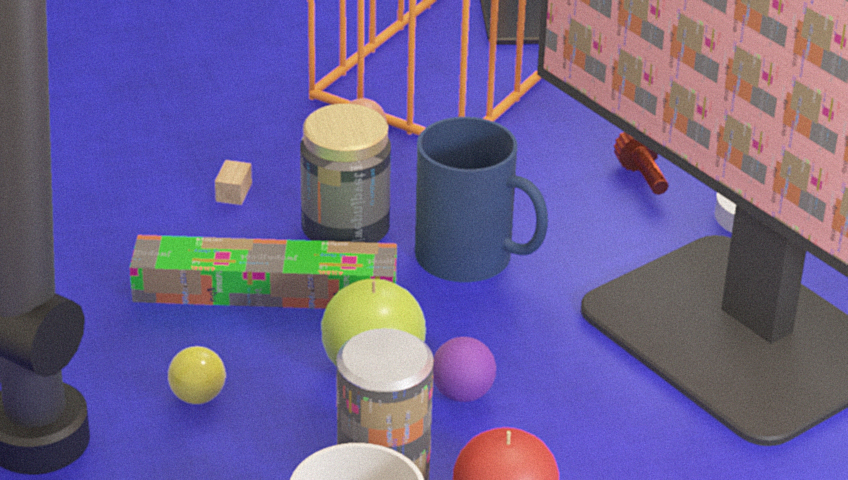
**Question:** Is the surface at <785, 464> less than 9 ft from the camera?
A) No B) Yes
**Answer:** B

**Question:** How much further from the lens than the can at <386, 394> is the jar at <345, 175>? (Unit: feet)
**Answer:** 1 ft

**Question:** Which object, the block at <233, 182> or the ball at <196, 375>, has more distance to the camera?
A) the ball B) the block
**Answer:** B

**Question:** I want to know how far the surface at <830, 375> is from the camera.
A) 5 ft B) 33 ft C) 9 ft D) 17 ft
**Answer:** A

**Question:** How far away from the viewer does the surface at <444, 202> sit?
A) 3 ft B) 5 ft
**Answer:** B

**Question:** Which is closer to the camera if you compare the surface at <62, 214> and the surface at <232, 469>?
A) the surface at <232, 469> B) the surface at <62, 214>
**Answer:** A

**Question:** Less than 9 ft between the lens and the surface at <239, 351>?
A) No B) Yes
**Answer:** B

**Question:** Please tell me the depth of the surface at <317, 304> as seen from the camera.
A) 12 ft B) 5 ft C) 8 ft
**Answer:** B

